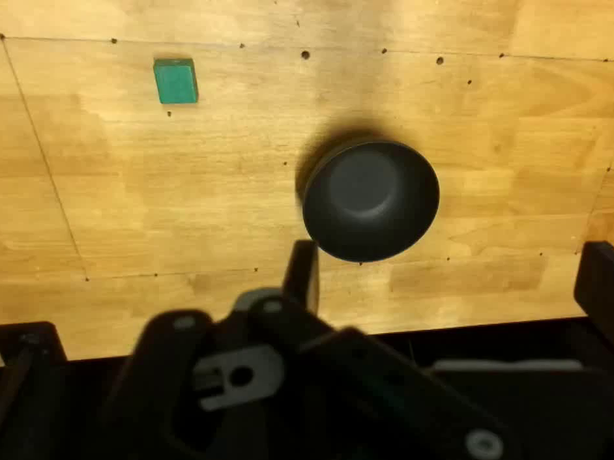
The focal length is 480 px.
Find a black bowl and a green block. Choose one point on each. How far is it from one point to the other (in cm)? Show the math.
Black bowl: at (370, 202), depth ≈ 53.6 cm
Green block: at (176, 82), depth ≈ 43.2 cm
Difference across the image ≈ 20.3 cm
Depth difference = 53.6 - 43.2 = 10.4 cm
Total distance = √(difference across the image² + depth difference²) = √(20.3² + 10.4²) = 22.8 cm
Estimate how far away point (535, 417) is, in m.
0.085
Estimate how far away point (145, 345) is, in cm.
9.8
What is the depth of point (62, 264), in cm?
52.4
